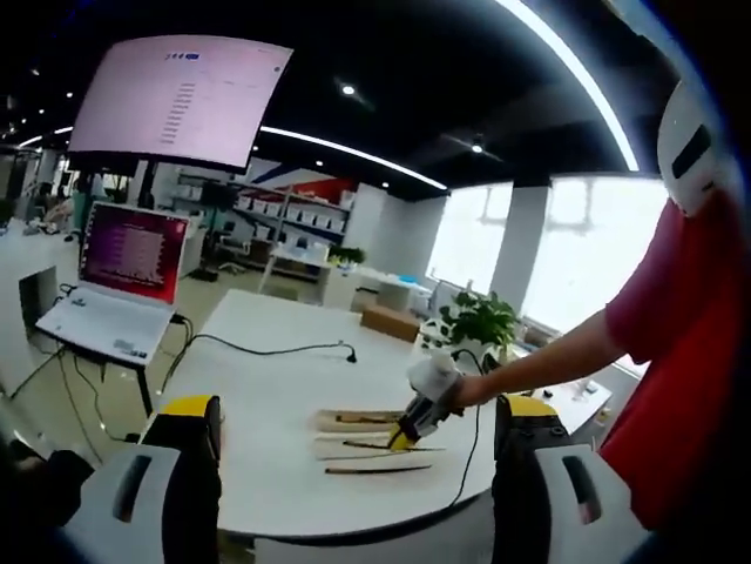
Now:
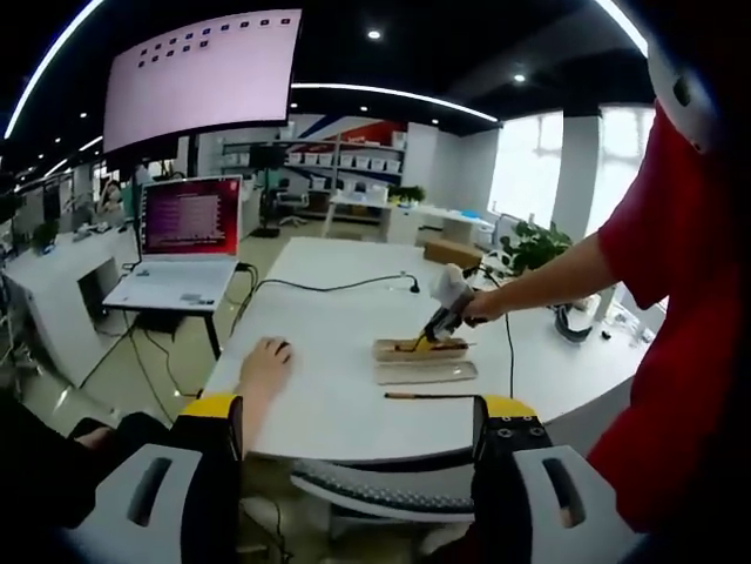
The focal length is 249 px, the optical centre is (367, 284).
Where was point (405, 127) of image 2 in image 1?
[355, 187]
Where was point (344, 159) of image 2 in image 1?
[291, 211]
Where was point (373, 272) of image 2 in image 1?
[309, 337]
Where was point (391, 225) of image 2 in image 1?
[328, 284]
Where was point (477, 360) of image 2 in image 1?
hidden
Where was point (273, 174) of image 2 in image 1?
[221, 215]
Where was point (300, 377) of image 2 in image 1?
[235, 448]
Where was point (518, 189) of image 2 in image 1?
[458, 256]
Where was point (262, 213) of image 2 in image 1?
[203, 254]
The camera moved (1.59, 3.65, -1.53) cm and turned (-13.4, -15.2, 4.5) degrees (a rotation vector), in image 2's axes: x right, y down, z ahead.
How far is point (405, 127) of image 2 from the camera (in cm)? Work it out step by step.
Same point in image 1: (355, 187)
Lens distortion: too large to triangulate
Depth ~ 537.5 cm
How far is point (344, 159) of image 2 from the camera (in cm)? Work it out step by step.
Same point in image 1: (291, 211)
Lens distortion: too large to triangulate
Depth ~ 534.2 cm
